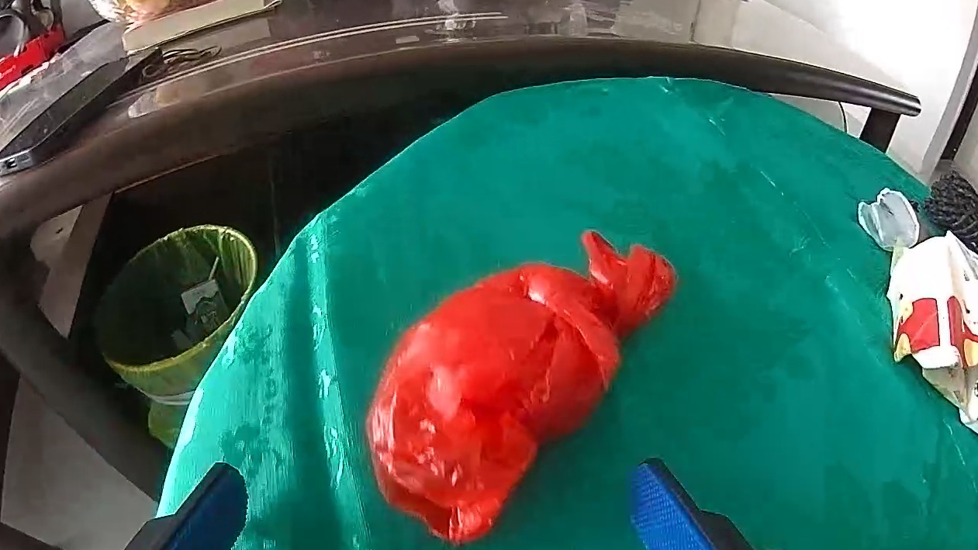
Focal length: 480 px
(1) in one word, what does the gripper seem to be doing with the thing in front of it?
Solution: grasping
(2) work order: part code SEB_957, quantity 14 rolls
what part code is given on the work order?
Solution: SEB_957
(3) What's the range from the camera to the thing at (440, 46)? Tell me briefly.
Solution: Somewhere near 25.7 cm.
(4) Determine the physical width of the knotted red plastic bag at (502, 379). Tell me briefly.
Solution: Around 4.6 cm, I'd say.
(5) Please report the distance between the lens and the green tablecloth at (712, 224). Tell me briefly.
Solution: The camera is 19.1 cm from the green tablecloth at (712, 224).
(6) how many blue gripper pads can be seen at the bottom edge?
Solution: there are two blue gripper pads.
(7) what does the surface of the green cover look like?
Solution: shiny with creases
